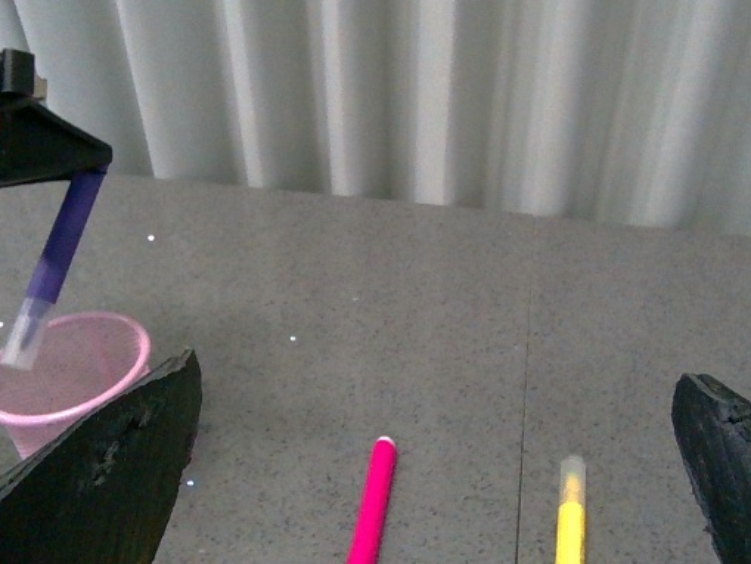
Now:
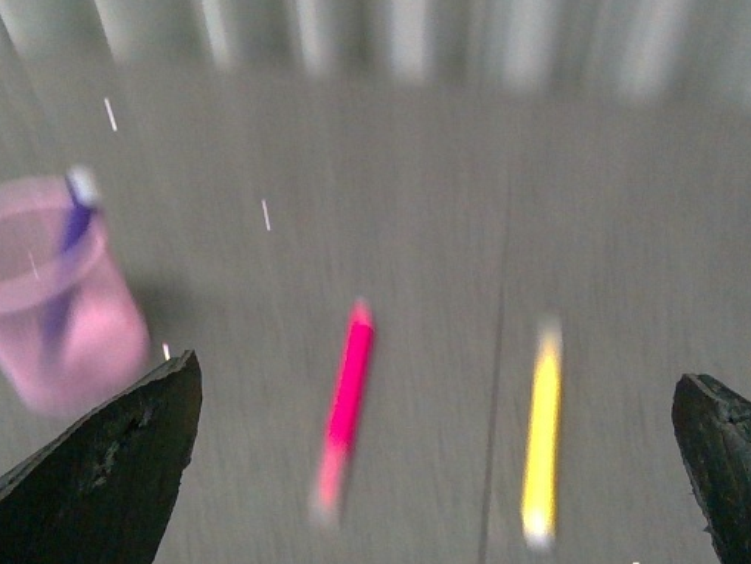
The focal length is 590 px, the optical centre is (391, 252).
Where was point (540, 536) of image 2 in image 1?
out of view
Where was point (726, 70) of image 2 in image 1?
[733, 203]
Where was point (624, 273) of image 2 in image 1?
[645, 400]
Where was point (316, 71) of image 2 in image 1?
[344, 201]
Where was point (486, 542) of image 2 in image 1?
out of view
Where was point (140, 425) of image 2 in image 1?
on the gripper
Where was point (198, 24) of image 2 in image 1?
[236, 160]
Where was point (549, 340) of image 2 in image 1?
[572, 467]
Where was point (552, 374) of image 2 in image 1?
[576, 503]
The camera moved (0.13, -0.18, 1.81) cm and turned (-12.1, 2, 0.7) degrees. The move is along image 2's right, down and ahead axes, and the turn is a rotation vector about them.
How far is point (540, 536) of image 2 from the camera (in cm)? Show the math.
Same point in image 1: out of view, so can't triangulate
Estimated depth ≈ 27.6 cm
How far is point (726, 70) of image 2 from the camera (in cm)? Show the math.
Same point in image 1: (733, 203)
Lens distortion: small
With the camera's turn undone = (733, 203) rotated by (12.1, -2, -0.7) degrees = (718, 71)
Parallax in x = 718 − 726 = -8 px, too small to triangulate
Estimated depth ≈ 61.0 cm
